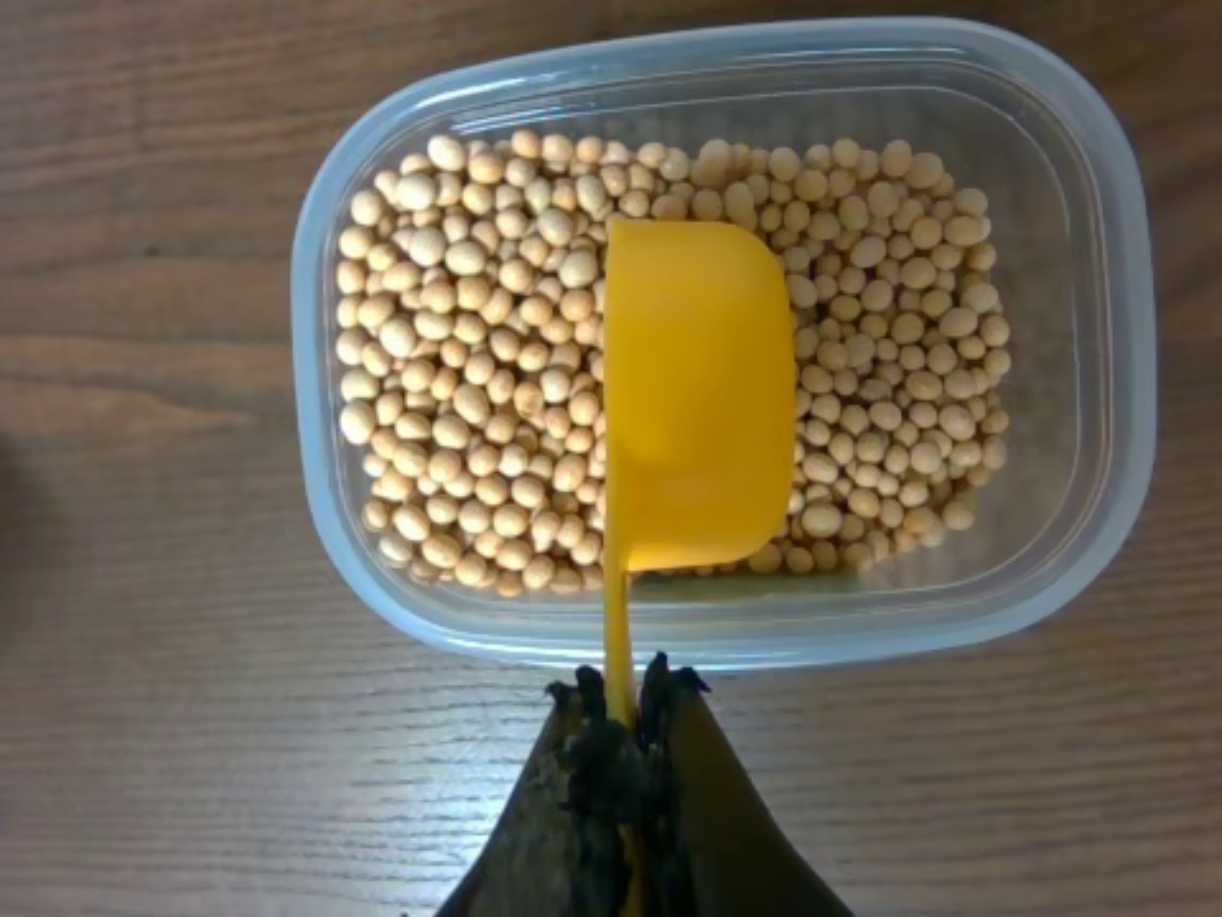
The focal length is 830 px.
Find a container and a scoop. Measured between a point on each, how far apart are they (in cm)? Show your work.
Container: at (948, 85), depth ≈ 15.3 cm
Scoop: at (698, 317), depth ≈ 13.3 cm
Gap across the image ≈ 6.8 cm
Depth gap = 15.3 − 13.3 = 2.0 cm
Straight-line distance = √(gap across the image² + depth gap²) = √(6.8² + 2.0²) = 7.1 cm
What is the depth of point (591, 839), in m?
0.067
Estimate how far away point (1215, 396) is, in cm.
21.1
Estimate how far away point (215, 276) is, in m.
0.244
